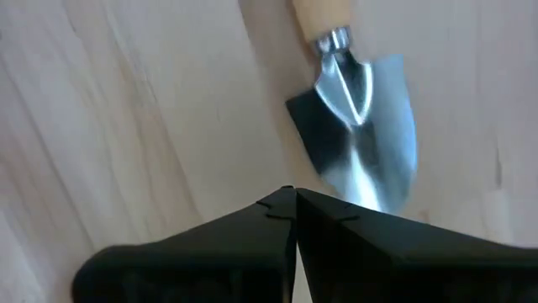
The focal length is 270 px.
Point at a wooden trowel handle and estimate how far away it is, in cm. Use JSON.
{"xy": [324, 15], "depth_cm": 10.3}
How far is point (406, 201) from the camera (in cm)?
12.1
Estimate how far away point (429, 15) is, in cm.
10.7
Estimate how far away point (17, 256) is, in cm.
13.1
